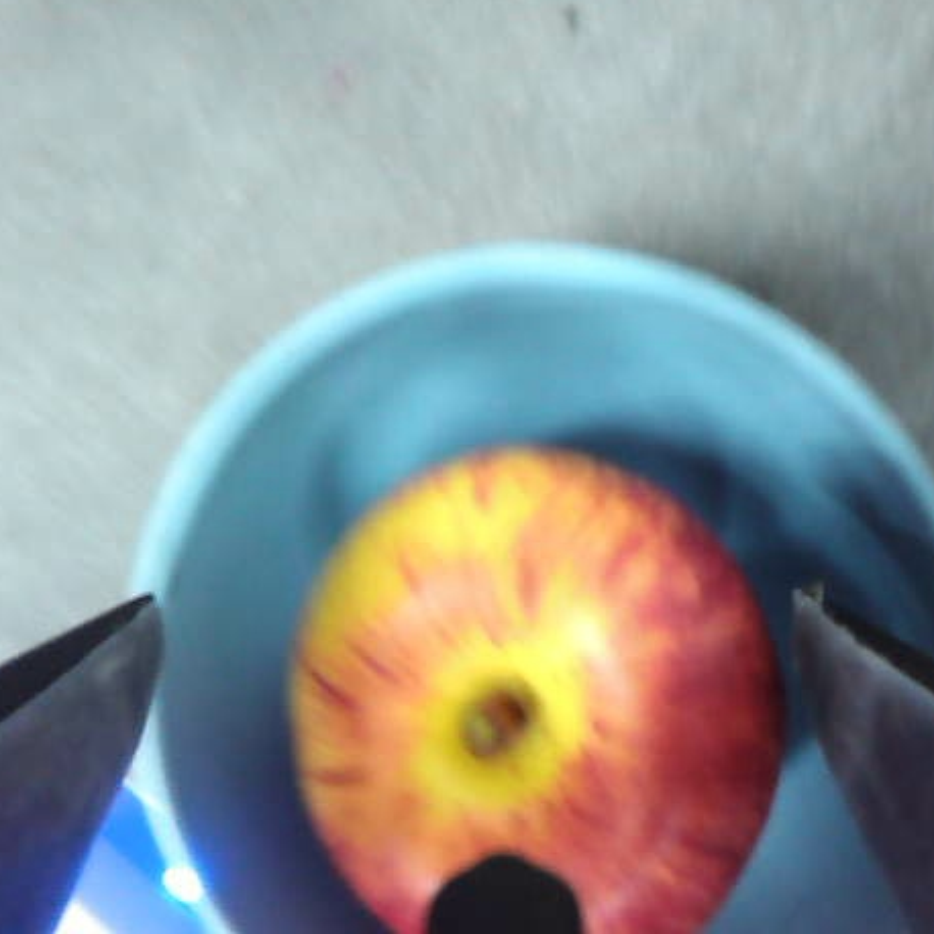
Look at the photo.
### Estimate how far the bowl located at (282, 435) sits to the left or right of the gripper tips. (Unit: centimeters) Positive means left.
3.3

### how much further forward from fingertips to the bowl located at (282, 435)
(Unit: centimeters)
2.1

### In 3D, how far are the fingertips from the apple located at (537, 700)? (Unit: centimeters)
1.8

